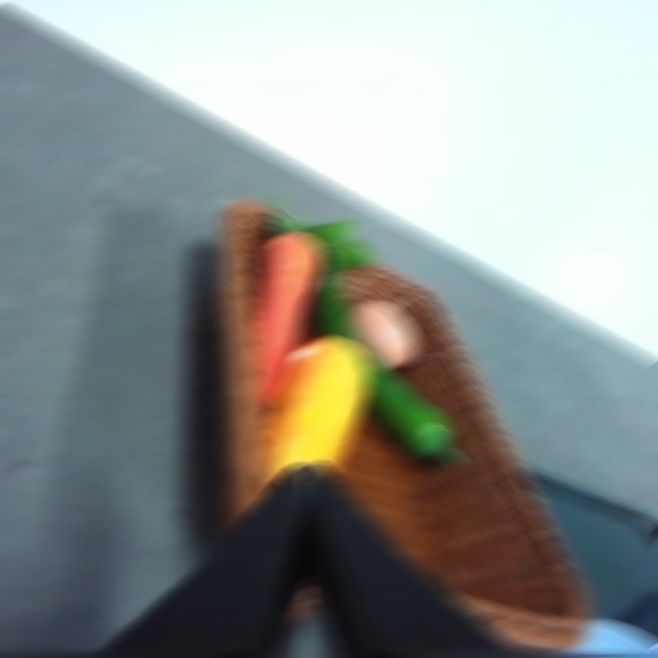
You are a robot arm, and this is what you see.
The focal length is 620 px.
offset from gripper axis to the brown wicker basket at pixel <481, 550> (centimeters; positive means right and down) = [+10, +17]
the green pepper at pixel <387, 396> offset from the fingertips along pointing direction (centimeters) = 26
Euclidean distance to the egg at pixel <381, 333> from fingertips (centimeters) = 34
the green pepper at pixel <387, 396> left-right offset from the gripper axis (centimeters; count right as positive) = +5
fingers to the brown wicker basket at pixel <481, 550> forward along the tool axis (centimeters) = 18
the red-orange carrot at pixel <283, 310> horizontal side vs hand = left
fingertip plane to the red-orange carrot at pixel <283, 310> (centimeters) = 26
